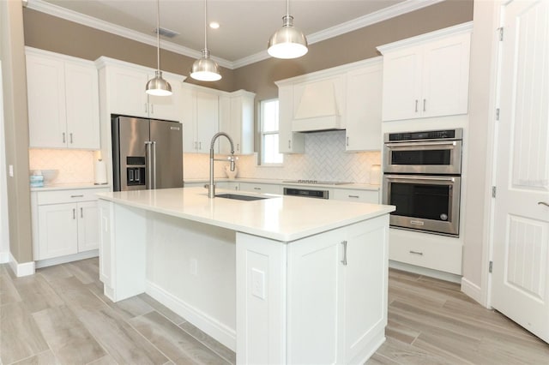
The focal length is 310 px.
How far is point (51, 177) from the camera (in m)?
3.947
